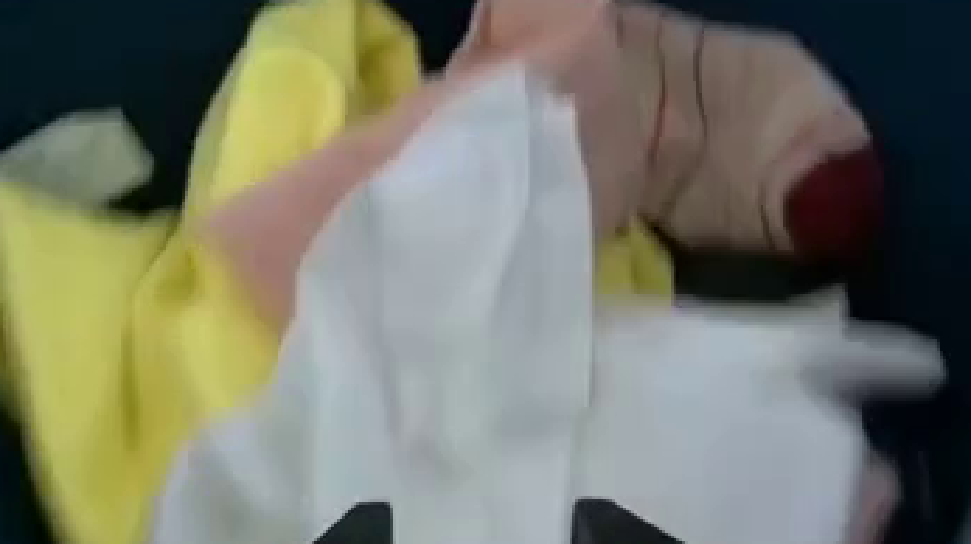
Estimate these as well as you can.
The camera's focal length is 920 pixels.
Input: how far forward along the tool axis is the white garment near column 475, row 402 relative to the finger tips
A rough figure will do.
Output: roughly 10 cm
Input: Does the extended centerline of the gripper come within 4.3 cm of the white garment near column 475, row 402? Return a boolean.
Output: true
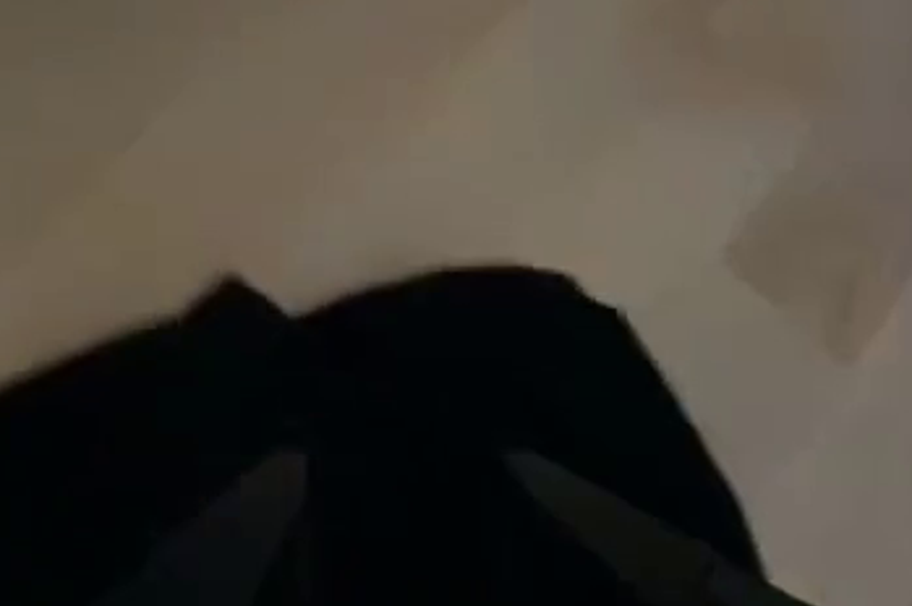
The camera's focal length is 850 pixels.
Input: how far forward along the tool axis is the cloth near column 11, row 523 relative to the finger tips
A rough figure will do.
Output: roughly 6 cm
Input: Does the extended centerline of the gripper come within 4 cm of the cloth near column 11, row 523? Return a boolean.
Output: false
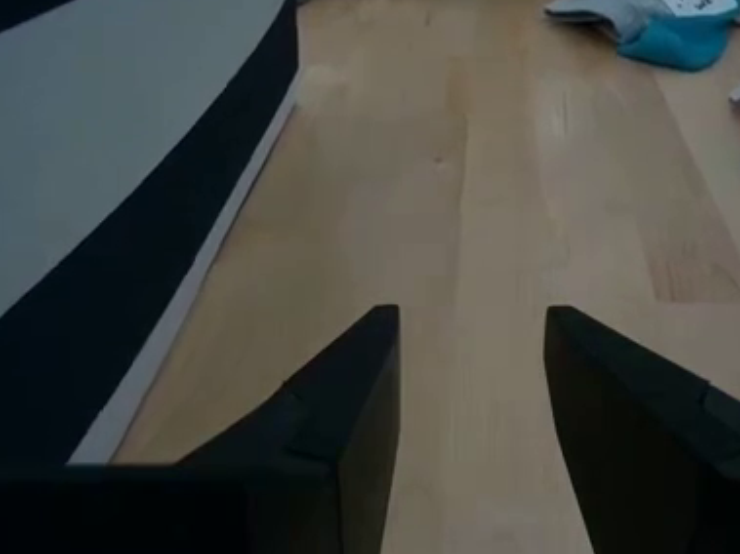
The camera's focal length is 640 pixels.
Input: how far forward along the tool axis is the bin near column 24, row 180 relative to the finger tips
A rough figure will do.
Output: roughly 6 cm
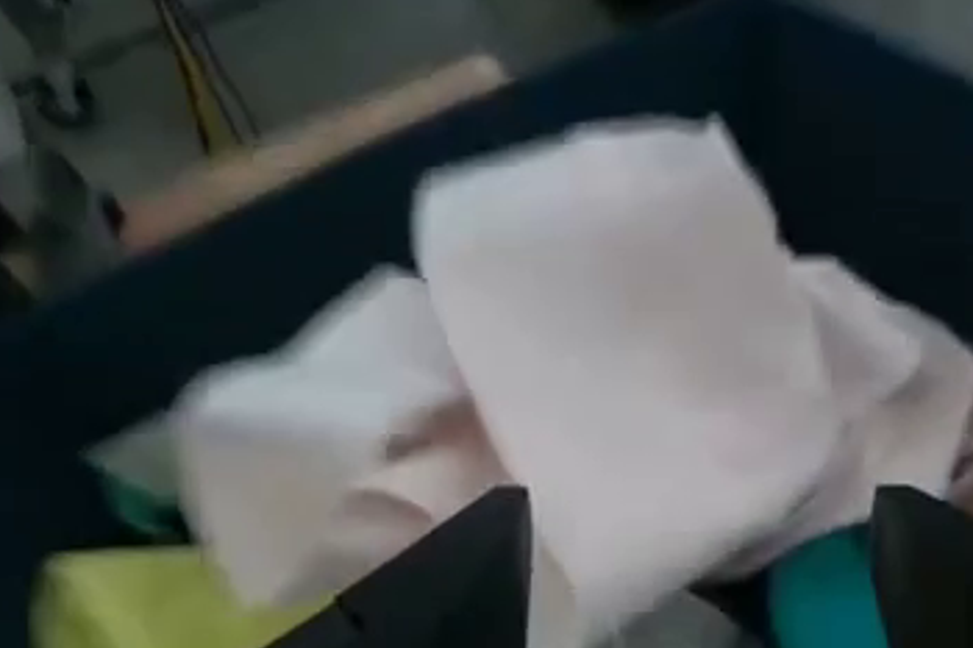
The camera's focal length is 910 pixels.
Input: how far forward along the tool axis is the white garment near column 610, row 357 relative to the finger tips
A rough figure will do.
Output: roughly 8 cm
